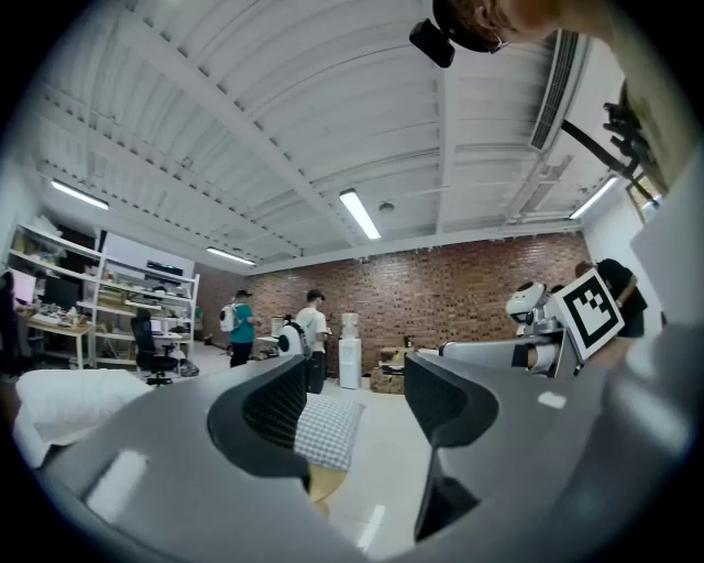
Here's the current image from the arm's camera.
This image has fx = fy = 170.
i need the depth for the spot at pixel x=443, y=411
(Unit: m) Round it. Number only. 0.07
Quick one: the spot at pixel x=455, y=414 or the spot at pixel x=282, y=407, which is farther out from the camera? spot at pixel x=282, y=407
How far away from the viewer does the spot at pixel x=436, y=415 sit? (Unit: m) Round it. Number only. 0.07
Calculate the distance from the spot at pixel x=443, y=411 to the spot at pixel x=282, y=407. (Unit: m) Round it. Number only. 0.10
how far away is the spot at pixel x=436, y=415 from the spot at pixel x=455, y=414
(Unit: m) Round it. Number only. 0.02
